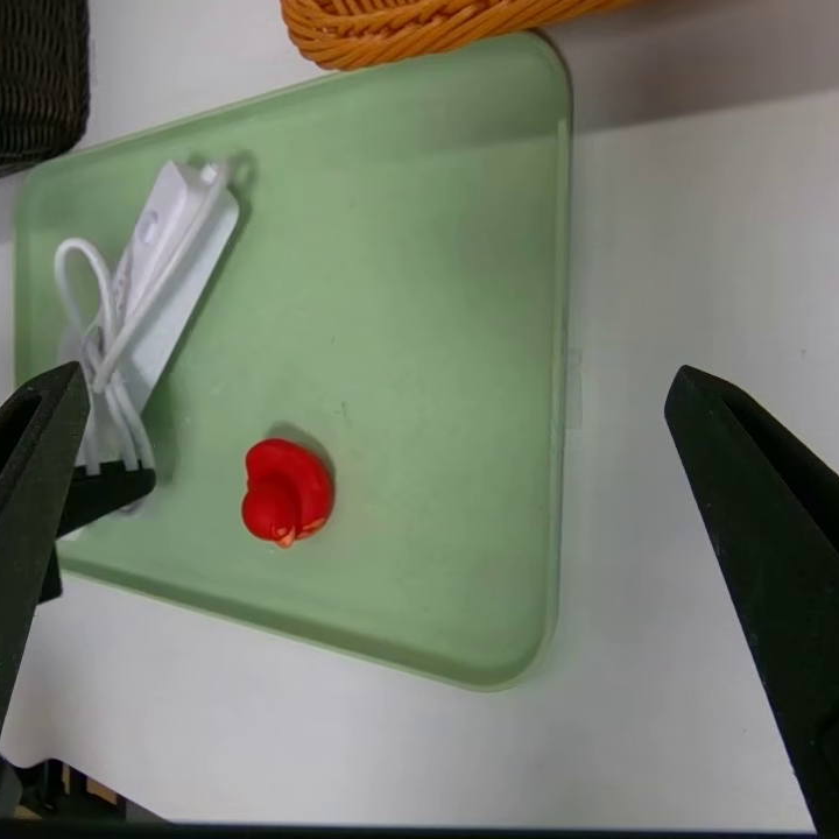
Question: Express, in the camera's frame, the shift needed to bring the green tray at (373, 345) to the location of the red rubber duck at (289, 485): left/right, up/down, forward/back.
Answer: left by 39 millimetres, then down by 65 millimetres, then forward by 2 millimetres

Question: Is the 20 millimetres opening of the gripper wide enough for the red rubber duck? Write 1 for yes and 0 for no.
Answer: 0

